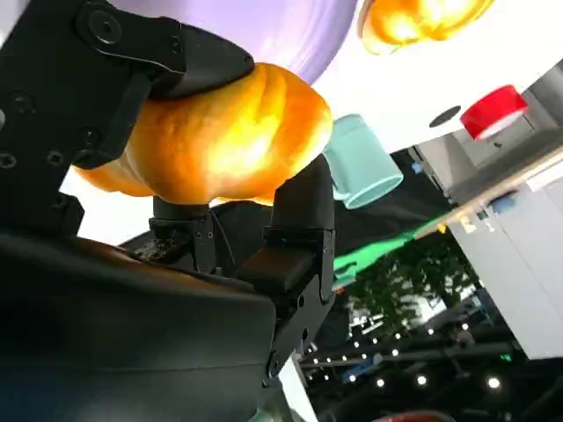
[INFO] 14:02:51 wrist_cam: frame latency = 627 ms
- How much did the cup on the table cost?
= Can't tell from the photo
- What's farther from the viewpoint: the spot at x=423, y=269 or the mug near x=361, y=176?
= spot at x=423, y=269
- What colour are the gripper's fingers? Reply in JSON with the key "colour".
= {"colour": "black"}
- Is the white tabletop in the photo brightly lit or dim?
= Brightly lit, nearly washed out
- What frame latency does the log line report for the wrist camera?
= The log reports a frame latency of 627 ms.
